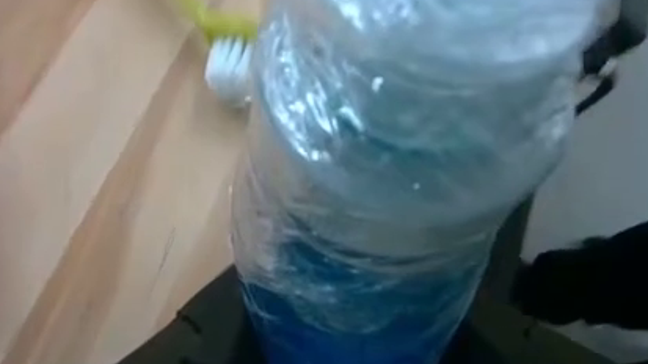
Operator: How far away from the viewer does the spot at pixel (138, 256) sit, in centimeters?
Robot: around 22.2 cm
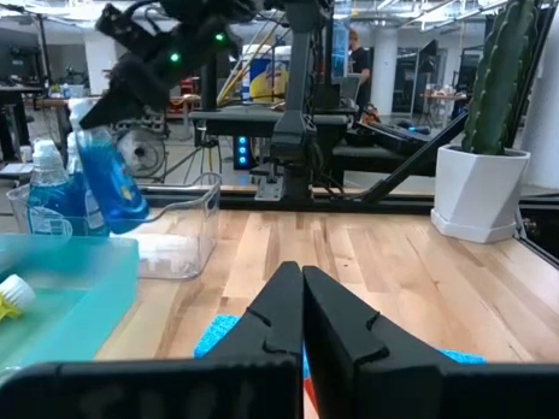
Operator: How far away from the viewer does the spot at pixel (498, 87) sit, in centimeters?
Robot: around 67.2 cm
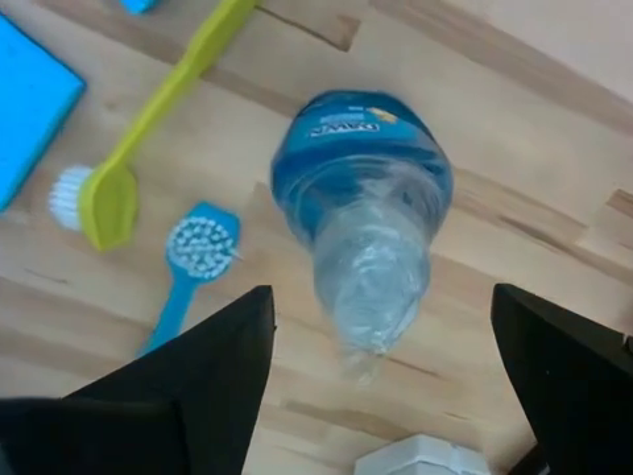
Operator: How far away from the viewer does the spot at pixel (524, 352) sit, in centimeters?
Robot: around 8.7 cm
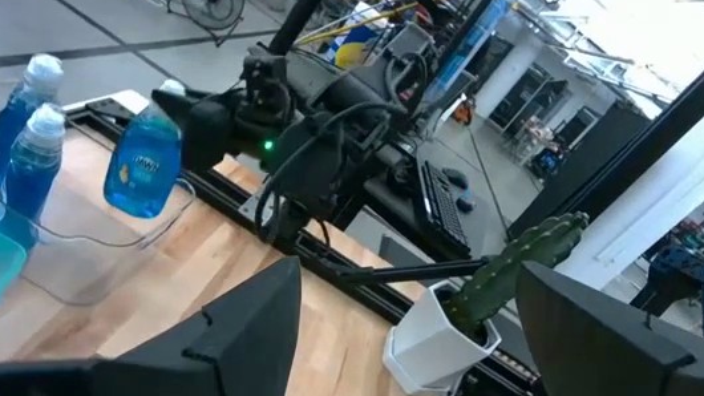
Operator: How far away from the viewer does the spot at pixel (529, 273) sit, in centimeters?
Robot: around 9.5 cm
